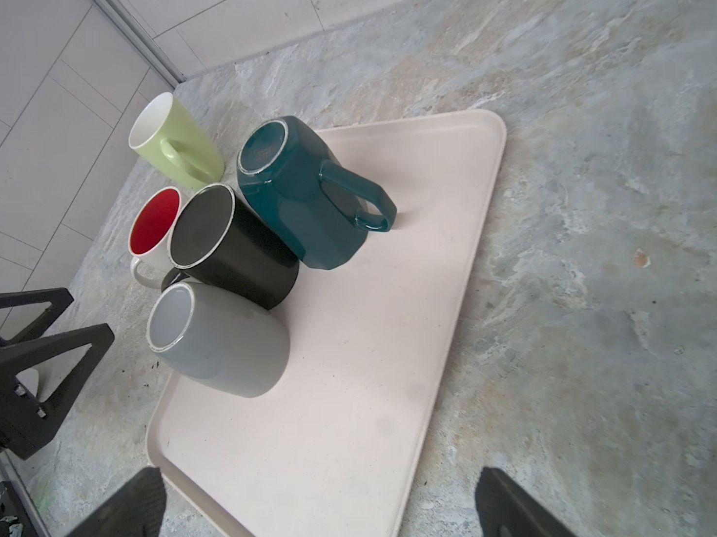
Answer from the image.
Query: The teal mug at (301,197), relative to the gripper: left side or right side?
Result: left
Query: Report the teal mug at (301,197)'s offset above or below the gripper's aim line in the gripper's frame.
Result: up by 3.6 centimeters
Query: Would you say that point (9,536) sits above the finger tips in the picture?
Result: no
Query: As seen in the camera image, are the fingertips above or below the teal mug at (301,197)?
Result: below
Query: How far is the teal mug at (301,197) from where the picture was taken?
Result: 25.7 centimeters
